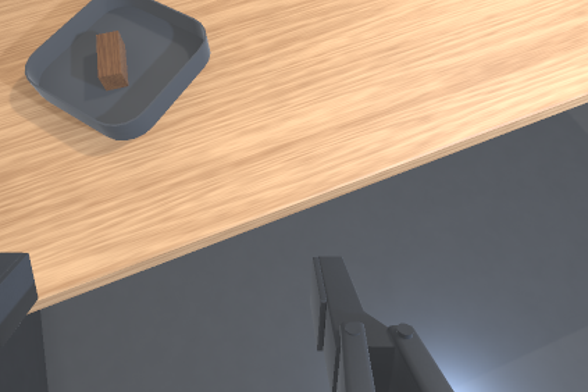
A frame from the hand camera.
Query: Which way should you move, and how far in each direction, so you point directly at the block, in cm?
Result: left 13.7 / up 3.3
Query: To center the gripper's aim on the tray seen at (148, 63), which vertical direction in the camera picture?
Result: up
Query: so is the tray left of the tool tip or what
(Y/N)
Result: Y.
